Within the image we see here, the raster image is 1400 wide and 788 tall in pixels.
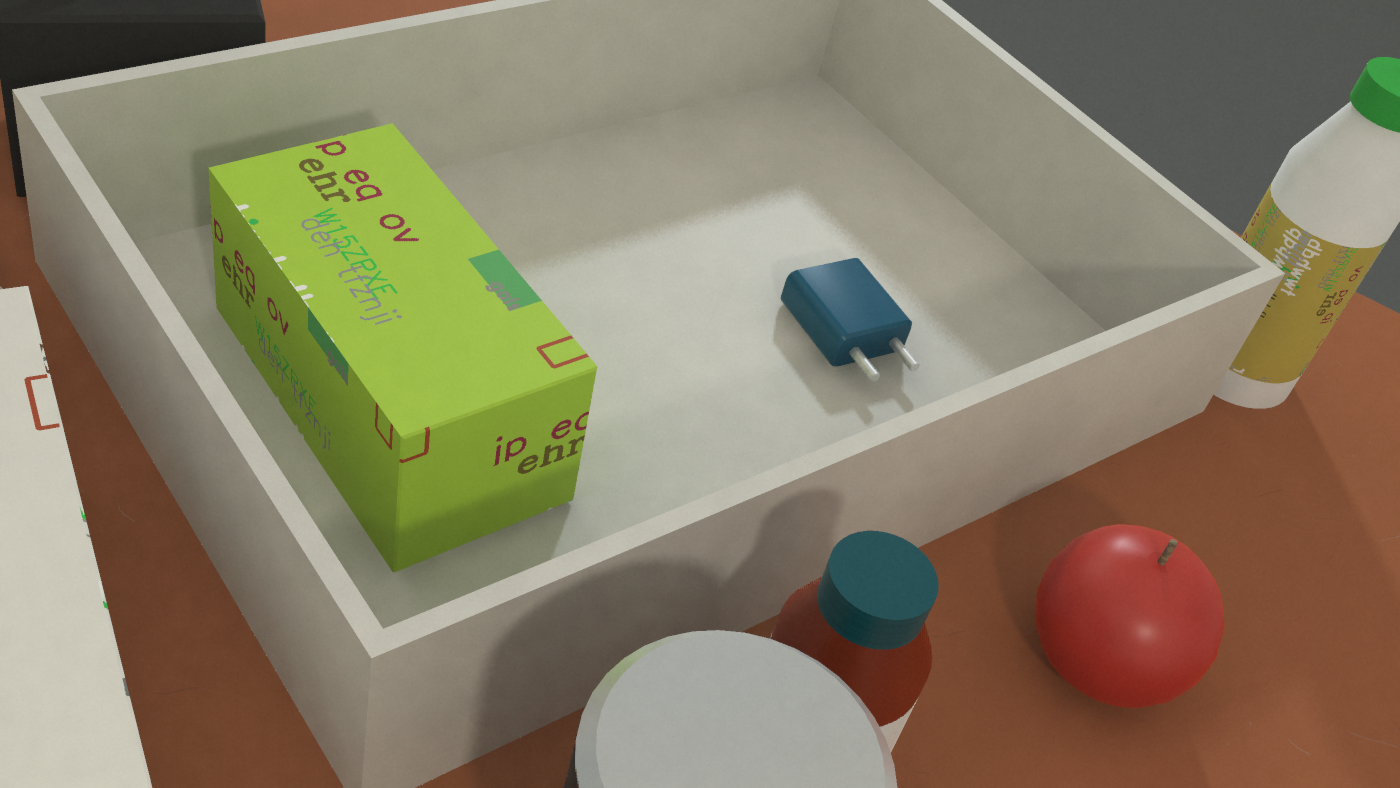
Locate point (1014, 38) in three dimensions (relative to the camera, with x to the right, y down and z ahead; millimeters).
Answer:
(531, -600, 2612)

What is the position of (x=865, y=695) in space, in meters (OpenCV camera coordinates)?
(0.044, 0.080, 0.413)

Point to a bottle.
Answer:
(1321, 234)

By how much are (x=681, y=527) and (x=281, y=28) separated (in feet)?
1.264

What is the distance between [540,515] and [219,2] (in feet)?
0.743

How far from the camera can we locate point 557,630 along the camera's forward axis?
43.4 cm

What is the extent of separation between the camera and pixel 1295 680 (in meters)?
0.541

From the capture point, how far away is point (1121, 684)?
19.23 inches

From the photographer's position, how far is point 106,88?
531 millimetres

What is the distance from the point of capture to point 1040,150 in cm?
65.8

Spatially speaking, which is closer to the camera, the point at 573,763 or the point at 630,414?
the point at 573,763

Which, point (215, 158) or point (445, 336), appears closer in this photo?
point (445, 336)

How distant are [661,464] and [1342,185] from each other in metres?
0.272

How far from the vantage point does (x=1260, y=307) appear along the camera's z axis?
23.41 inches

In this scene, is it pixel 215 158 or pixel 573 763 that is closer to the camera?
pixel 573 763

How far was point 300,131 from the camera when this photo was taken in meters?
0.593

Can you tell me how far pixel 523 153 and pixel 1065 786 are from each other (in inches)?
13.67

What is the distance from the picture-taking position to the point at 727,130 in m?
0.711
